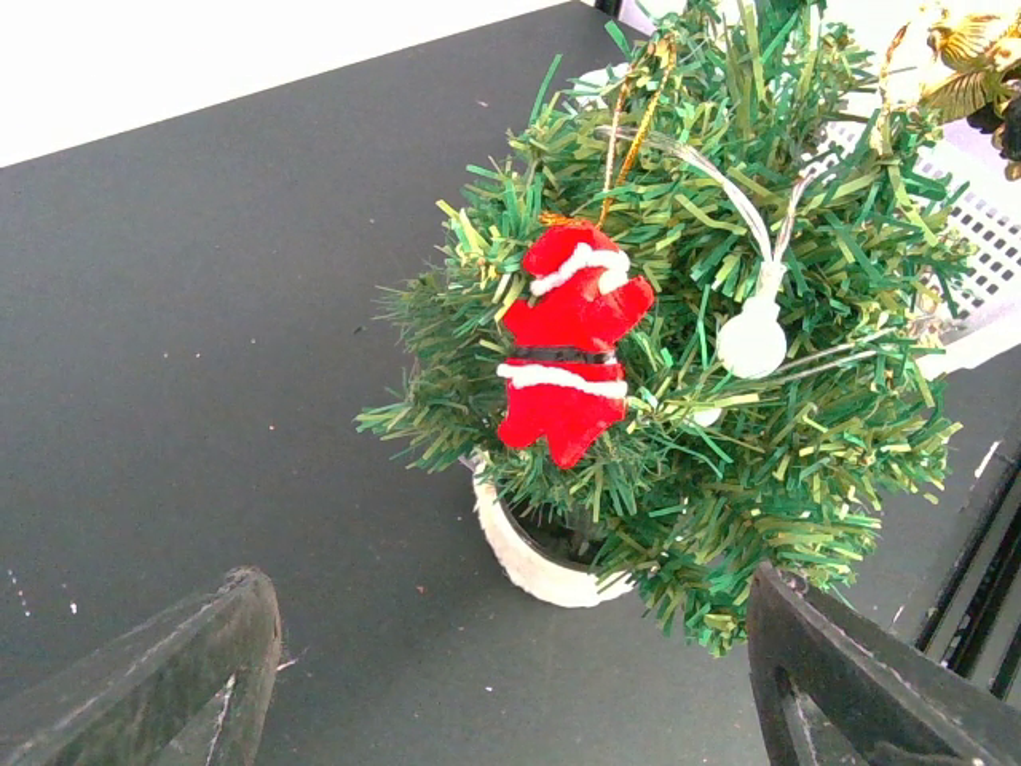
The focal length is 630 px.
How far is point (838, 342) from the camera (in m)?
0.16
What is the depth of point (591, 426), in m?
0.14
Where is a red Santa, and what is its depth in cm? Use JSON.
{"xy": [565, 374], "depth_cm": 14.5}
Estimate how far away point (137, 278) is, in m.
0.45
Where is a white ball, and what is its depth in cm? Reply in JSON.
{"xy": [750, 342], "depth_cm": 14.1}
